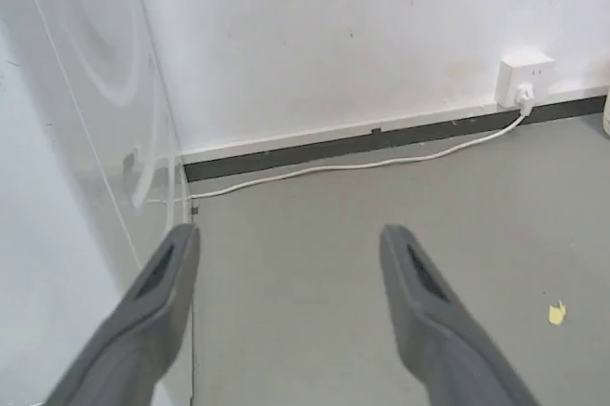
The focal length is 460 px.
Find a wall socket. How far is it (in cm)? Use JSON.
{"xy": [528, 68], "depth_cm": 85.5}
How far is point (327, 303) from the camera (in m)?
0.668
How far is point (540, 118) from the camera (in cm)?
95.5
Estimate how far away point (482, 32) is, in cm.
82.6
